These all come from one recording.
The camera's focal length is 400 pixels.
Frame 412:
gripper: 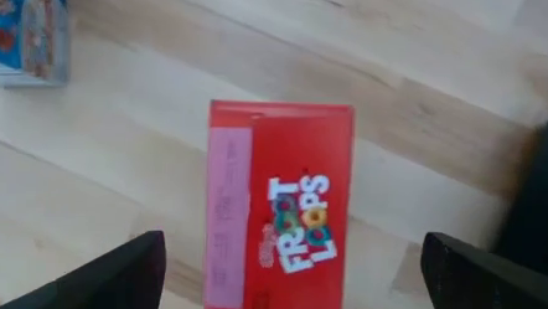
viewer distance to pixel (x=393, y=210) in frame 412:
10 inches
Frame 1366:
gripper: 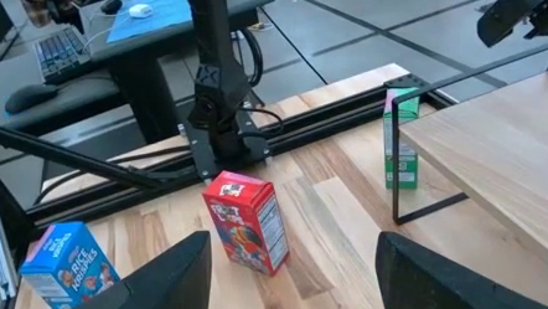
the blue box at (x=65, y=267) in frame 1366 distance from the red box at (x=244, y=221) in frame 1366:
8 inches
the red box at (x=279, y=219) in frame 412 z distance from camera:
5 inches
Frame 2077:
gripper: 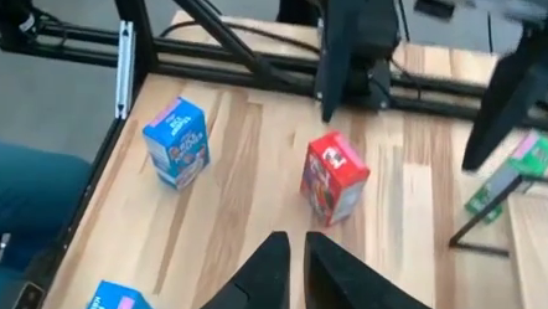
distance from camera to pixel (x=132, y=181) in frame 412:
10 inches
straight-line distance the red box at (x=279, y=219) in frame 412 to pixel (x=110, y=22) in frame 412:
8 inches
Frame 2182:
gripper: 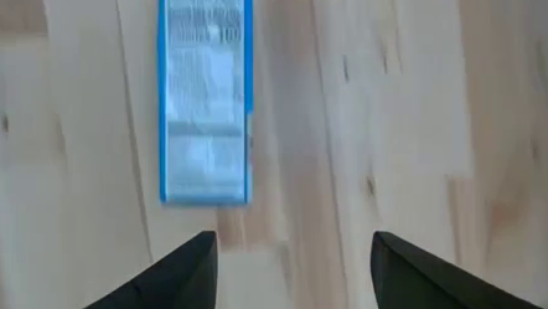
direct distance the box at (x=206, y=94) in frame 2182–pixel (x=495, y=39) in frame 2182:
8 inches
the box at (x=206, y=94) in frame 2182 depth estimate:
7 inches
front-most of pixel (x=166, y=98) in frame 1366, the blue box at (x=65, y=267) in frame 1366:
the blue box at (x=65, y=267) in frame 1366
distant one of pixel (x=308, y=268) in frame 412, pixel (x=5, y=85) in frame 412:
pixel (x=5, y=85) in frame 412
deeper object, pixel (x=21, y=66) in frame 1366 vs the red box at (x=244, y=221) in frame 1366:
pixel (x=21, y=66) in frame 1366
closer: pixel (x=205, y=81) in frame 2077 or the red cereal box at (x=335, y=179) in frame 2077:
the red cereal box at (x=335, y=179) in frame 2077
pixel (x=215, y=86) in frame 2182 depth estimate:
8 inches
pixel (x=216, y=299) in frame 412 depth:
5 inches
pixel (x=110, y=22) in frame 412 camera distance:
10 inches
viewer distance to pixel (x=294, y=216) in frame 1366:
23 inches
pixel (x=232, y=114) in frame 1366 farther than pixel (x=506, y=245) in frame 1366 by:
7 inches
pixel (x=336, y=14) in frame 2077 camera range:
8 inches
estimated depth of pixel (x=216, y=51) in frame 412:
10 inches
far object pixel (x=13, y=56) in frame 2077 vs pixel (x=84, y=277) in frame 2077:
pixel (x=13, y=56) in frame 2077
